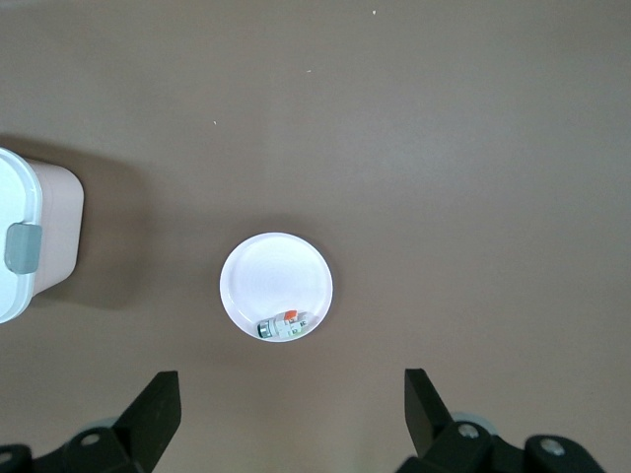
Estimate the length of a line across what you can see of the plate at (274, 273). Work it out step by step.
Physical size: about 18.4 cm
Edge pixels: (220, 287), (332, 287)
Apparent size = 332 - 220 = 112 px
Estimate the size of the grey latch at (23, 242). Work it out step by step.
Physical size: about 6.5 cm
Edge pixels: (21, 273), (25, 223)
Apparent size = sqrt((25 - 21)^2 + (273 - 223)^2) = 50 px
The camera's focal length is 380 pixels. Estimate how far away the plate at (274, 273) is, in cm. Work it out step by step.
Depth = focal length * physical size / apparent size = 380 * 18.4 / 112 = 62.4 cm
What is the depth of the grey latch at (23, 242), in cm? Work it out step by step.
Depth = focal length * physical size / apparent size = 380 * 6.5 / 50 = 49.4 cm
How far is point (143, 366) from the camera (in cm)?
67.1
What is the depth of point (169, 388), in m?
0.14
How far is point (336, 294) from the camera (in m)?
0.64
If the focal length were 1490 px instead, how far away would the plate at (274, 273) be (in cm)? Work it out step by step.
Depth = focal length * physical size / apparent size = 1490 * 18.4 / 112 = 244.8 cm
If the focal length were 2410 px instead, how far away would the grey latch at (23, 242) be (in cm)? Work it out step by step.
Depth = focal length * physical size / apparent size = 2410 * 6.5 / 50 = 313.3 cm
